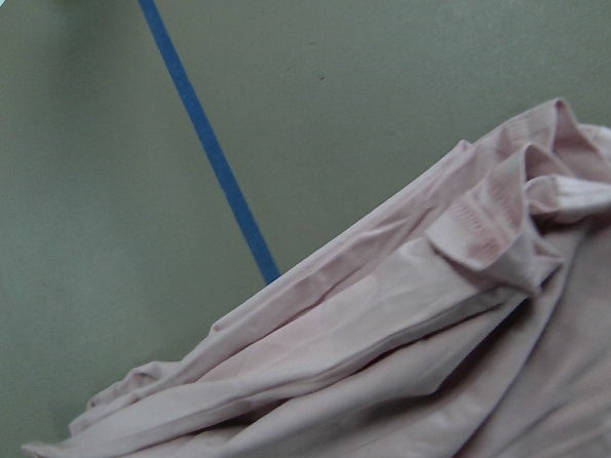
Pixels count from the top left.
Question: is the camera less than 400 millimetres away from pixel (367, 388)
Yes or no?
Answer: Yes

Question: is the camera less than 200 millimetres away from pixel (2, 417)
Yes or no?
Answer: No

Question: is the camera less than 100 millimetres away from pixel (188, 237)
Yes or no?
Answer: No

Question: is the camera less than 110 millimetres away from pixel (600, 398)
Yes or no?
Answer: No

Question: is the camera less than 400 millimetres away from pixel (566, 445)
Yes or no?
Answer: Yes

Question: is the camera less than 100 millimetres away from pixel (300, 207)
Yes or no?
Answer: No

